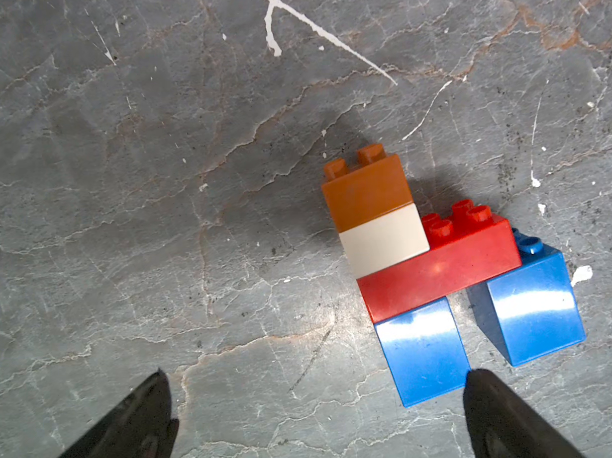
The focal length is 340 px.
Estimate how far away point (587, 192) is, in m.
0.157
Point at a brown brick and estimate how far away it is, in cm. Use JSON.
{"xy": [364, 186], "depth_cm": 12.7}
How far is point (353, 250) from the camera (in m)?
0.131
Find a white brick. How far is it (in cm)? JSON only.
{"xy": [384, 239], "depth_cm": 13.0}
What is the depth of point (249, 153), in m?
0.156
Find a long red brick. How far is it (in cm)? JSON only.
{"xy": [440, 268], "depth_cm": 13.1}
